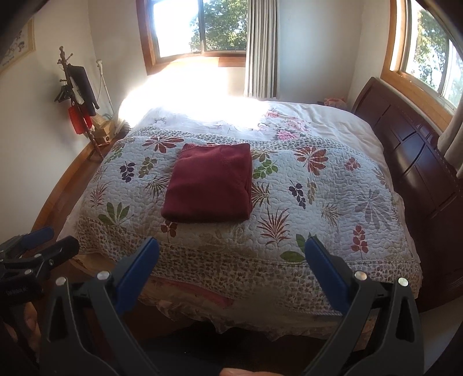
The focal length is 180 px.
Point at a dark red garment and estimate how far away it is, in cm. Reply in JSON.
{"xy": [209, 185], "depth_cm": 45.4}
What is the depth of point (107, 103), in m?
2.159
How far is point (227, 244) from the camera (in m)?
0.436
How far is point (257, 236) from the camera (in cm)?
43.4
